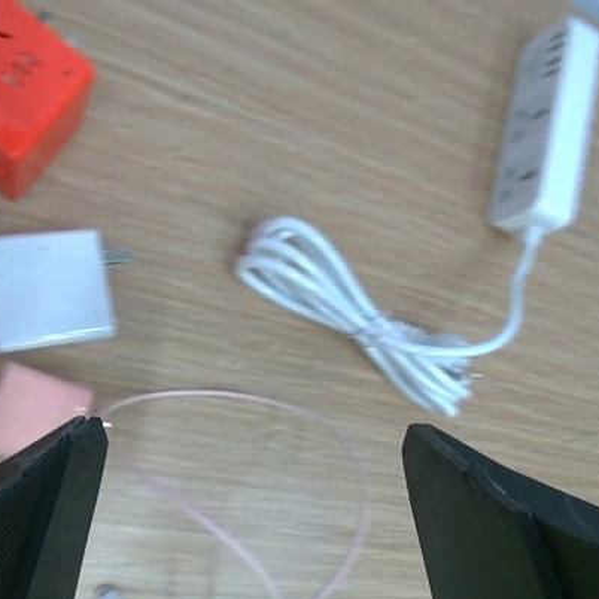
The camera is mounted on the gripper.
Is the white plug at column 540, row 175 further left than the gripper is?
No
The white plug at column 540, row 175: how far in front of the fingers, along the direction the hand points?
25.9cm
